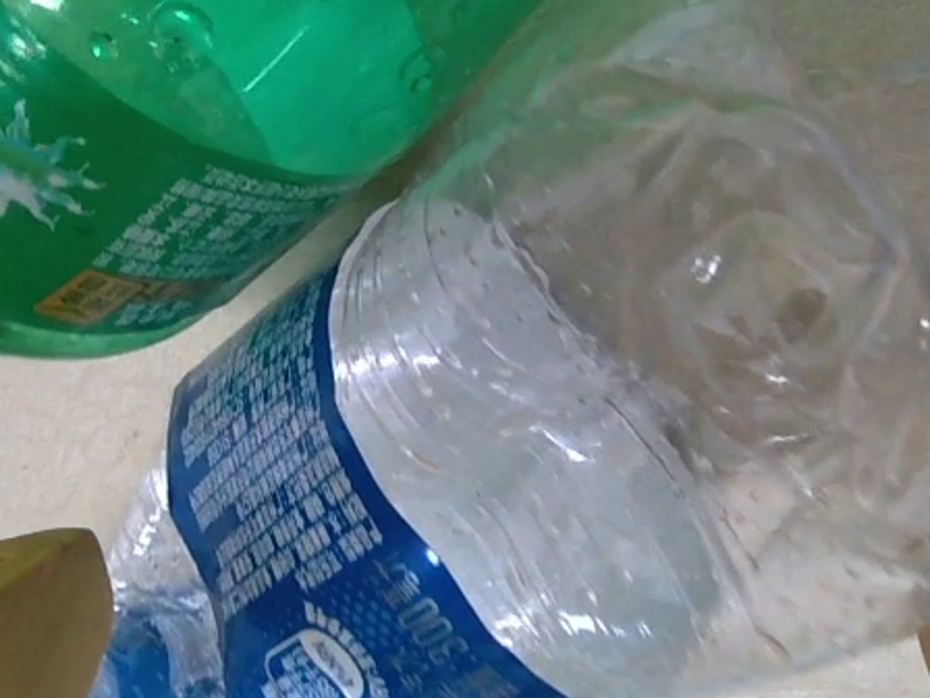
### Robot, how far up or down in your own frame do you need to shift to line up with the green bottle at <225, 32>, in centimeters?
Estimate: 6.1 centimetres up.

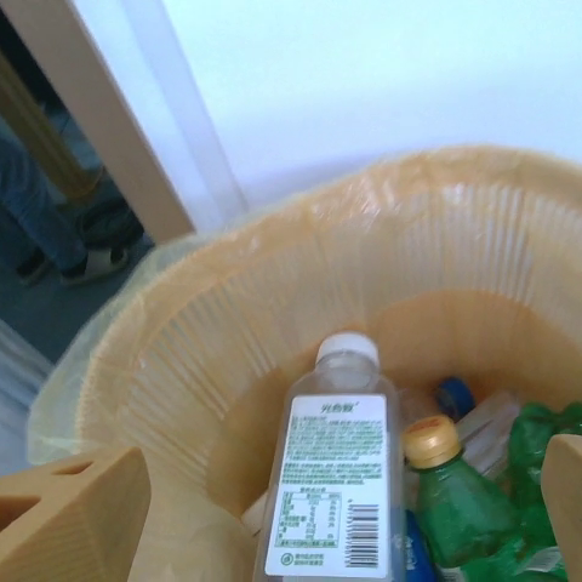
### Robot, how far up or down in your own frame do you need to shift to line up with the green bottle, in centimeters?
Estimate: 13.7 centimetres down.

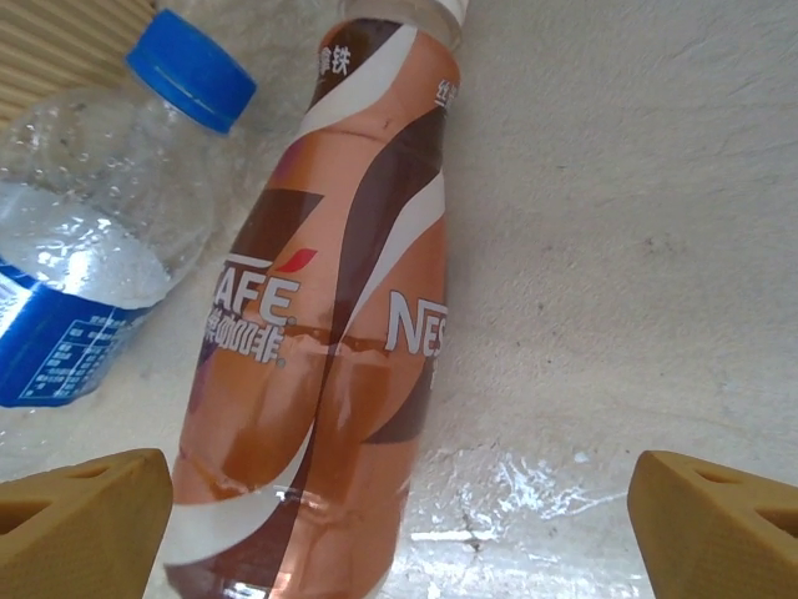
### Robot, how far up or down in your own frame do you need to shift to line up with the brown-orange labelled plastic bottle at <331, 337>, in centimeters?
Estimate: 2.0 centimetres up.

